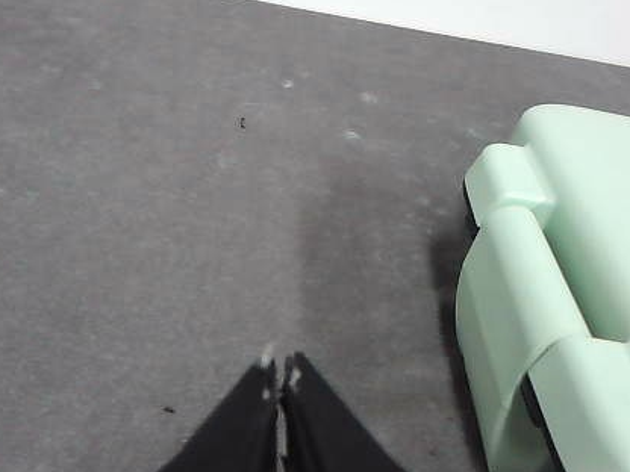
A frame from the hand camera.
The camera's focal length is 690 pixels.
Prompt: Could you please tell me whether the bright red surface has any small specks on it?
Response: The surface is actually grey rather than bright red, and it does have some small specks on it.

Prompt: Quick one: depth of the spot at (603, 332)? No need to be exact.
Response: 224 millimeters

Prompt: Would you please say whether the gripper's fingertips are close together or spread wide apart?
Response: The gripper's fingertips are close together.

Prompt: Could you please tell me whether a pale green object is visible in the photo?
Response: Yes, there is a pale green object at the right edge of the photo.

